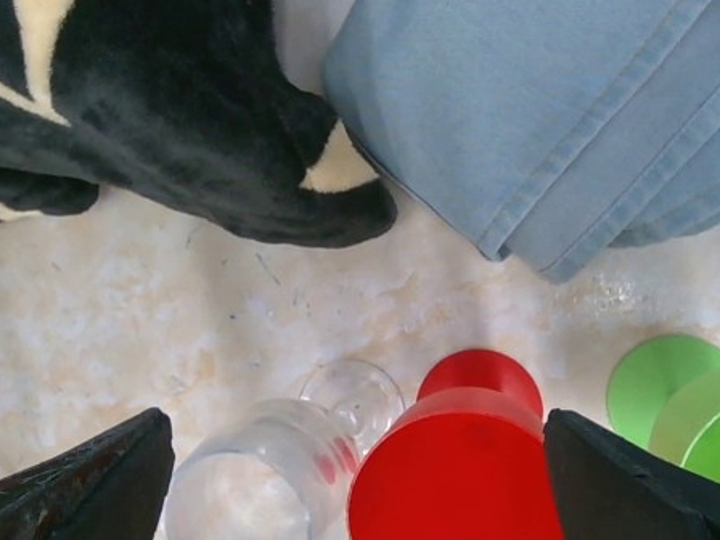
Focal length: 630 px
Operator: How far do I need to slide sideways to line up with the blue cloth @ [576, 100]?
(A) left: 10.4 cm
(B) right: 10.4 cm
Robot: B
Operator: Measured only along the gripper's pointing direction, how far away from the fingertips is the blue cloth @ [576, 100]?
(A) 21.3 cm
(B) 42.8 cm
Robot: A
